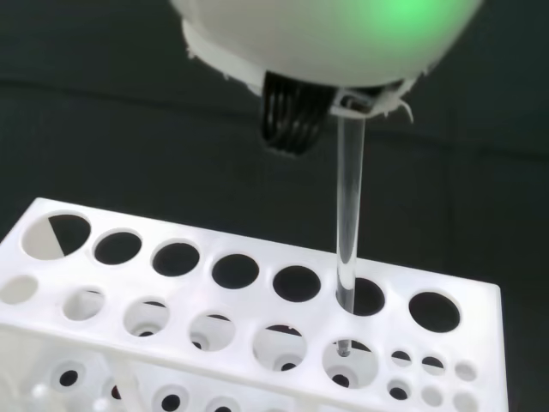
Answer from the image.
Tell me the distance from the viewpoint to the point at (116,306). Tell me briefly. Roughly 22.6 cm from the viewpoint.
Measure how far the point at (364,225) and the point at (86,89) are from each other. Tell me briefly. It's about 29.3 cm.
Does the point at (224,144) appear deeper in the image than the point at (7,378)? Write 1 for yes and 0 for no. 1
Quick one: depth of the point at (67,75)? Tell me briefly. 50.7 cm.
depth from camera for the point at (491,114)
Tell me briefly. I'd say 48.0 cm.
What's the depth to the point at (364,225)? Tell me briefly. About 38.2 cm from the camera.
